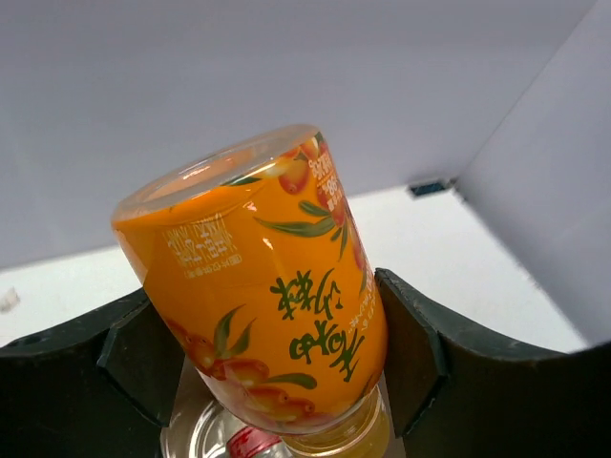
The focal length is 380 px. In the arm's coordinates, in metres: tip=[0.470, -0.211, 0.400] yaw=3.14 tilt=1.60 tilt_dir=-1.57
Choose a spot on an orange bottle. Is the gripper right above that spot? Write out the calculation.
Orange bottle: pixel (241, 243)
Where the gripper would land: (218, 455)
Error right in the image: about -0.020 m (measured in the arm's xy plane; from this camera angle, the point appears right of the landing spot)
Error up in the image: about -0.035 m (measured in the arm's xy plane; from this camera angle, the point appears above the landing spot)
Image right, in the arm's axes = (cos(yaw), sin(yaw)) = (cos(3.14), sin(3.14)) = (-1.000, 0.002)
Image up, in the arm's axes = (-sin(yaw), cos(yaw)) = (-0.002, -1.000)
Move = error right * image right + error up * image up = -0.020 * (-1.000, 0.002) + (-0.035) * (-0.002, -1.000) = (0.020, 0.035) m
New position = tip + move = (0.470, -0.211) + (0.020, 0.035) = (0.490, -0.176) m
Distance to move = sqrt(0.020^2 + 0.035^2) = 0.040 m
Lined up (within 0.02 m)? 0.040 >= 0.02, so no
